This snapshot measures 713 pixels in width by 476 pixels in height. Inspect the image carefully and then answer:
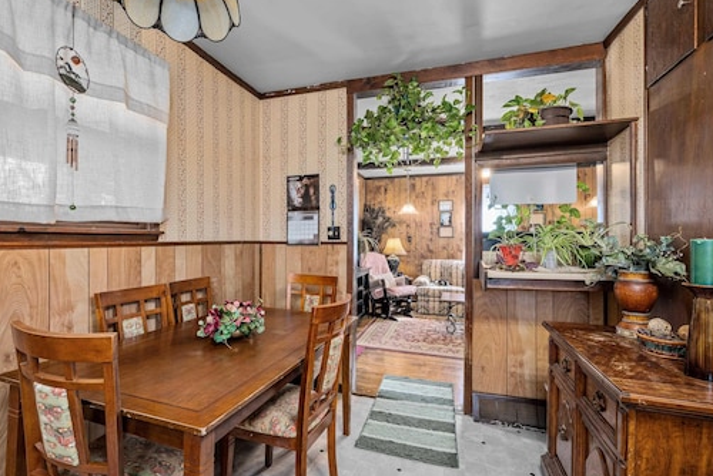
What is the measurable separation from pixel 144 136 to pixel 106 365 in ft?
4.94

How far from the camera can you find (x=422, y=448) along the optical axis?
239 cm

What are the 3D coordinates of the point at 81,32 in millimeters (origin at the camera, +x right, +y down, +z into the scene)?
(-1326, -992, 1675)

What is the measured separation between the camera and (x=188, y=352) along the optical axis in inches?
64.2

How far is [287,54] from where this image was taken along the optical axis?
2736 millimetres

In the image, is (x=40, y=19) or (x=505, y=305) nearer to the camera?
(x=40, y=19)

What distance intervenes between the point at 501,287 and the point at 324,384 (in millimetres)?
1308

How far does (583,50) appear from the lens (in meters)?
2.77

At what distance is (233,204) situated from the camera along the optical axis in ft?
9.94

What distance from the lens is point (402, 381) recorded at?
343 centimetres

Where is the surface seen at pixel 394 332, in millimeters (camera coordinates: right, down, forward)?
(476, 1287, 5153)

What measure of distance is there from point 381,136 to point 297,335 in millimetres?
1777

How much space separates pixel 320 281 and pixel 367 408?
1040 mm

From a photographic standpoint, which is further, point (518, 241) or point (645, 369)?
point (518, 241)

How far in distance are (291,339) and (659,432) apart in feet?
4.62

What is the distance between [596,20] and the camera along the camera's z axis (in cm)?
250

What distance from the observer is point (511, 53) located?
286 centimetres

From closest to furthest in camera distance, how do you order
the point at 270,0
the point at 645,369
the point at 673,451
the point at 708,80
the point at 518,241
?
1. the point at 673,451
2. the point at 645,369
3. the point at 708,80
4. the point at 270,0
5. the point at 518,241

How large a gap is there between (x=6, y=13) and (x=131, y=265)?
125cm

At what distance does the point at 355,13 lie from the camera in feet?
7.53

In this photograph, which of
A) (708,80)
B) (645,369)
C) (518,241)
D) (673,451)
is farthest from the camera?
(518,241)

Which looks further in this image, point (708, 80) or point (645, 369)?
point (708, 80)

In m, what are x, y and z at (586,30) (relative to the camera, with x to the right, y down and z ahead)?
(1.47, -1.34, 2.61)
